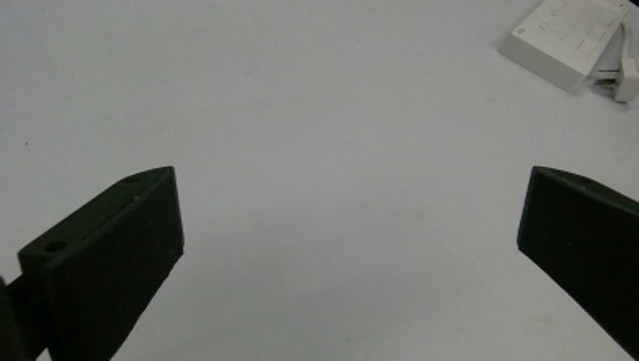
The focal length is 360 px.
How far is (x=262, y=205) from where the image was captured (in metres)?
0.23

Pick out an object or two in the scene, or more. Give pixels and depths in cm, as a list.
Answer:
- white power strip (566,35): 37.9 cm

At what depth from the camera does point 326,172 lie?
0.26m

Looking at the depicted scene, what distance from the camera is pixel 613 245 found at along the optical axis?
68mm

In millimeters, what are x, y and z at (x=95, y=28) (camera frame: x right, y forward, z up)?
(-191, 303, 130)

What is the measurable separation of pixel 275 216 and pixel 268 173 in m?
0.03

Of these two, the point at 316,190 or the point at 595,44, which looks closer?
the point at 316,190

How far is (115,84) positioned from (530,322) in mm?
332

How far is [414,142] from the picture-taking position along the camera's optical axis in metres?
0.28

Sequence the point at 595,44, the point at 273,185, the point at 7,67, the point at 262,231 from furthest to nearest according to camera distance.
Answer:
1. the point at 595,44
2. the point at 7,67
3. the point at 273,185
4. the point at 262,231

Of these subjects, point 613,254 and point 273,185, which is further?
point 273,185

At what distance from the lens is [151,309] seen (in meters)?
0.19

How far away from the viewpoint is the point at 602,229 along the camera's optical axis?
7.0 centimetres

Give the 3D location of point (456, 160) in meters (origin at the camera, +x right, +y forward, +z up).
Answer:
(0.110, 0.280, 0.016)

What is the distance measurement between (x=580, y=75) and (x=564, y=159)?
106 mm

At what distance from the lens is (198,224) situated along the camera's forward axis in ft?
0.72

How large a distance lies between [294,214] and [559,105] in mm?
294

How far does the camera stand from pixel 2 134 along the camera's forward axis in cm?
23.3
